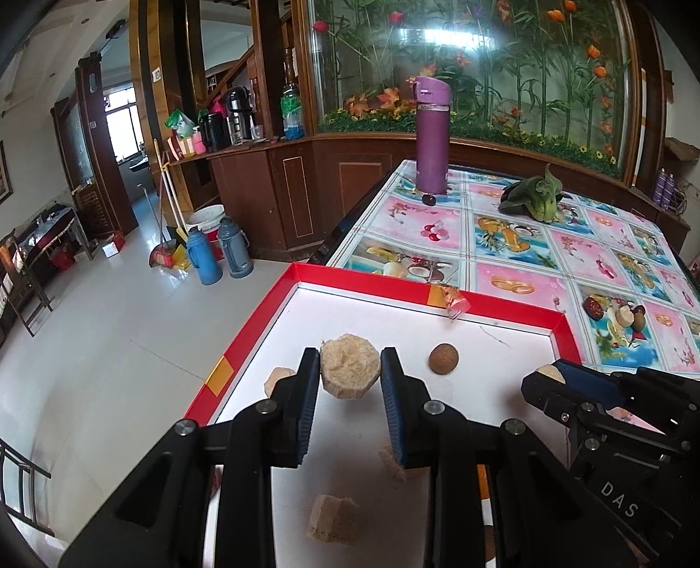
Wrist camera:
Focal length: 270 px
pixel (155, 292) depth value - 149.5 cm
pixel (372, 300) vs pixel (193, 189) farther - pixel (193, 189)
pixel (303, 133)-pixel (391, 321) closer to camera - pixel (391, 321)
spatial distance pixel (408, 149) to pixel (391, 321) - 115.4 cm
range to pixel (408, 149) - 114.1 cm
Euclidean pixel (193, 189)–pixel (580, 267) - 208.2 cm
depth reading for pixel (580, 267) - 28.0 cm
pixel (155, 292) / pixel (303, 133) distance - 138.6 cm
